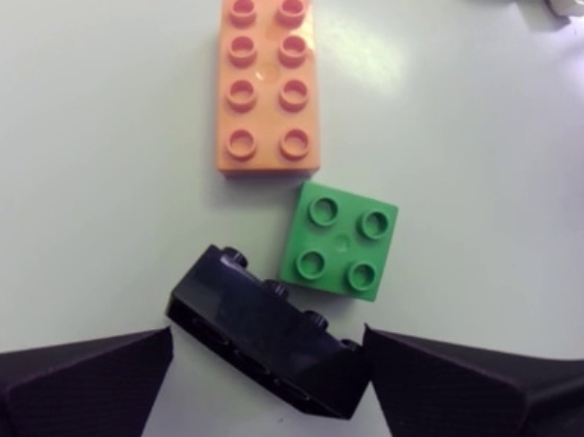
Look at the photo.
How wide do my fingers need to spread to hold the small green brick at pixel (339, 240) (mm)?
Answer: 32 millimetres
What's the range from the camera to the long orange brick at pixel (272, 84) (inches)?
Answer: 3.9 inches
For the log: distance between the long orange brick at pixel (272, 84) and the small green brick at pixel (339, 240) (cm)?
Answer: 5.3 centimetres
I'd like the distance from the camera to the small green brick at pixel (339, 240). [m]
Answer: 0.103 metres
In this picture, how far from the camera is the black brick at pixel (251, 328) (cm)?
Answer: 9.6 centimetres
